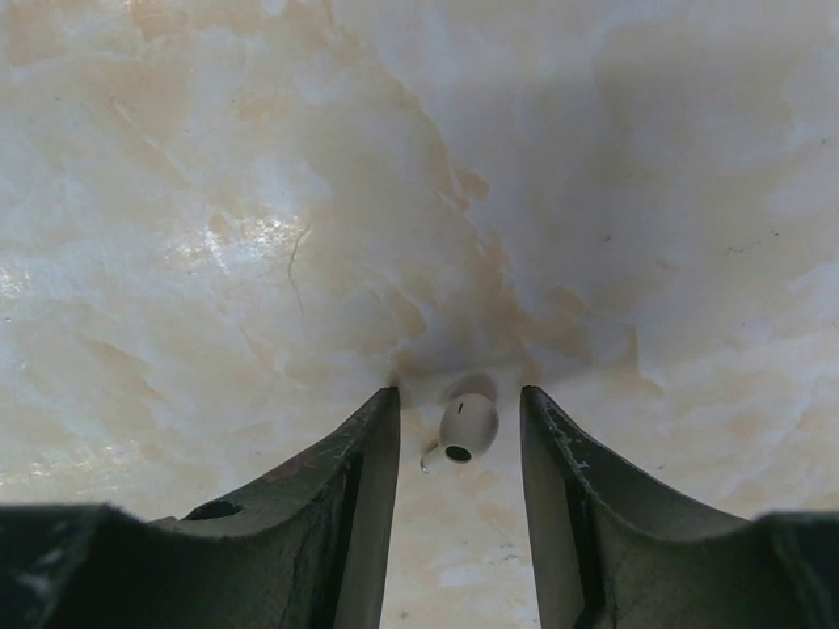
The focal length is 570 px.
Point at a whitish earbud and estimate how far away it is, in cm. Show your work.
Position in the image: (468, 425)
Edges: (450, 464), (483, 395)
Apparent size = sqrt((483 - 450)^2 + (464 - 395)^2) = 76 px
Actual size ≈ 2.0 cm
Depth = focal length * actual size / apparent size = 570 * 2.0 / 76 = 15.0 cm
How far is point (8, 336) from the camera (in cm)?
12.8
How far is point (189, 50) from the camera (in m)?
0.100
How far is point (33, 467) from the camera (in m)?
0.152
